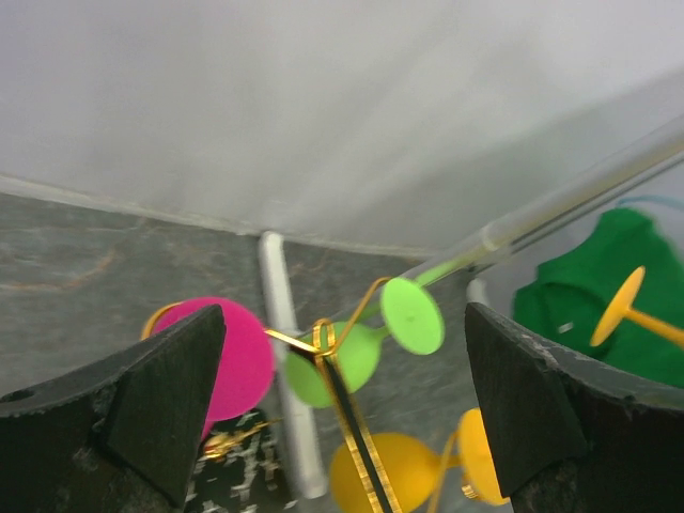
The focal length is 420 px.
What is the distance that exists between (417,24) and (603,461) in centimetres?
41.2

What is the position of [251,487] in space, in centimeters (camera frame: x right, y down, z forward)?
(-11.2, 26.8, 47.7)

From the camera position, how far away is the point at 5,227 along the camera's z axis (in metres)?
0.469

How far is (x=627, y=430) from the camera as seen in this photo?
0.201ft

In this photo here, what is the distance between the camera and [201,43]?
373 mm

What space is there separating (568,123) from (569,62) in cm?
12.0

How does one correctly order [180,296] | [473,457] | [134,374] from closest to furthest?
[134,374] < [473,457] < [180,296]

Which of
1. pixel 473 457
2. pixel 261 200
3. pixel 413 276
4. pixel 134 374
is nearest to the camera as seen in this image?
pixel 134 374

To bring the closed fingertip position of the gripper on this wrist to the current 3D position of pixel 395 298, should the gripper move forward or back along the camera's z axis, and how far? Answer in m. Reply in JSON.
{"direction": "forward", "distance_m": 0.231}

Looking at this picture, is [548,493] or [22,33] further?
[22,33]

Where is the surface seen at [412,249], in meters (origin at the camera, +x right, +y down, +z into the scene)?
(0.130, -0.013, 0.859)

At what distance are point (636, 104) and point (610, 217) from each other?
0.190 metres

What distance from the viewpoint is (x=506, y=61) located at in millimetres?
453

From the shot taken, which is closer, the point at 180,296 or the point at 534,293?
the point at 180,296

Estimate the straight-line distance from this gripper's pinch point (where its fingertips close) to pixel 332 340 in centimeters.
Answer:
17.2

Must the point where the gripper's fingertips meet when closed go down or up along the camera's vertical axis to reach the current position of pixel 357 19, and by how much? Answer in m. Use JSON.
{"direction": "up", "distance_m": 0.234}

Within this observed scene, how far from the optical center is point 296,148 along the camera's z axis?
20.15 inches

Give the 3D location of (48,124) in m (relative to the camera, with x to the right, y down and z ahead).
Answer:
(-0.310, -0.136, 0.426)

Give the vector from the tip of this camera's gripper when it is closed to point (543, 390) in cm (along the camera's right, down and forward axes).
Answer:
(4.3, 0.9, -6.2)

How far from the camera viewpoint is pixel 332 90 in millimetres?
443

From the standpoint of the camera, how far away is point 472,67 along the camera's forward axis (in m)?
0.451

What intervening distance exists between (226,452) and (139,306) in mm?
206

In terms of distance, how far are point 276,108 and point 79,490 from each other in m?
0.433

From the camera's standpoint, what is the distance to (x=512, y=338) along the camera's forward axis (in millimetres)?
106

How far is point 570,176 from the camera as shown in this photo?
0.719 metres

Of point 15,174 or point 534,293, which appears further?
point 534,293

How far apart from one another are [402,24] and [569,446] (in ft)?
1.318
